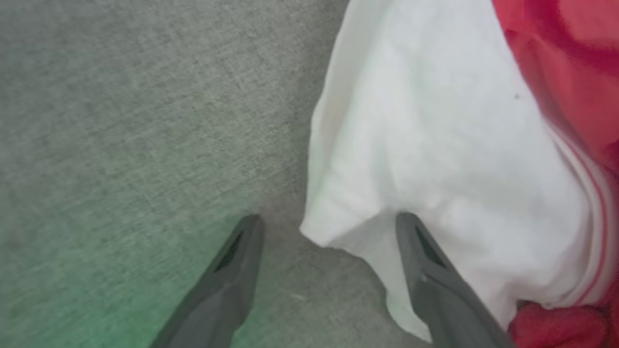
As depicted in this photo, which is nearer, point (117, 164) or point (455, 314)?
point (455, 314)

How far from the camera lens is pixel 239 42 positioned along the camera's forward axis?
0.112 metres

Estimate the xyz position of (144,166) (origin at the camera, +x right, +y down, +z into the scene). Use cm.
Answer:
(-4.9, -0.2, 10.3)

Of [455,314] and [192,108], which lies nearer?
[455,314]

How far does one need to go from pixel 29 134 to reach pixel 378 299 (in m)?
0.119

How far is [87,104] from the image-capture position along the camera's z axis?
0.333ft

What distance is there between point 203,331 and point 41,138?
7.6 cm

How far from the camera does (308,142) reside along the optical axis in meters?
0.114

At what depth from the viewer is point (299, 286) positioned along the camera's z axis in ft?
0.362

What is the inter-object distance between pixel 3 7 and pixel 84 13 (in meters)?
0.022

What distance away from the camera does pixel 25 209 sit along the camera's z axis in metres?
0.097

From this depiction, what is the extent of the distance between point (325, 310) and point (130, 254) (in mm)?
62

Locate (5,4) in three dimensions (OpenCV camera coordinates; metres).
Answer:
(-0.090, -0.051, 0.100)

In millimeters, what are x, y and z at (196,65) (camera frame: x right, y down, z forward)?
(-36, -35, 109)

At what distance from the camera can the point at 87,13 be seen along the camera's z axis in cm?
10.4

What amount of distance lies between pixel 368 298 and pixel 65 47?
12.4 cm

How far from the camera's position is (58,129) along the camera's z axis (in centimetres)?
10.0

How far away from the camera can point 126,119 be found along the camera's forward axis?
0.339 feet

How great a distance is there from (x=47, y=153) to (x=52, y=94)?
0.017 metres

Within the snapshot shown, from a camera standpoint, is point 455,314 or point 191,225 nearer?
point 455,314

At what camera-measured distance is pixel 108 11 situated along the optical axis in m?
0.105
